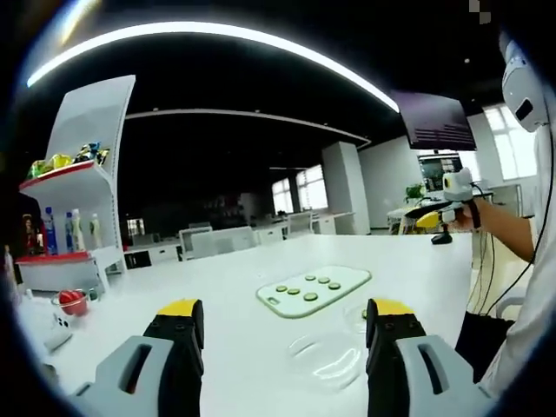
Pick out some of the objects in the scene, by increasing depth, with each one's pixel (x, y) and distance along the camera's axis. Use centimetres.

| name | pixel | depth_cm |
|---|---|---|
| white cutting board | [330, 284] | 42.7 |
| green potted plant | [414, 192] | 238.9 |

